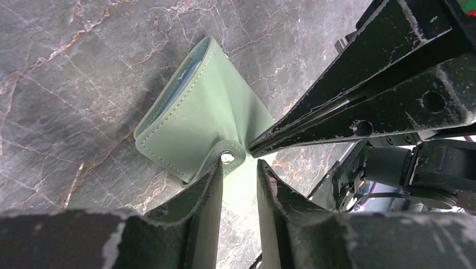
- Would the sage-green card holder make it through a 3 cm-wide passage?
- no
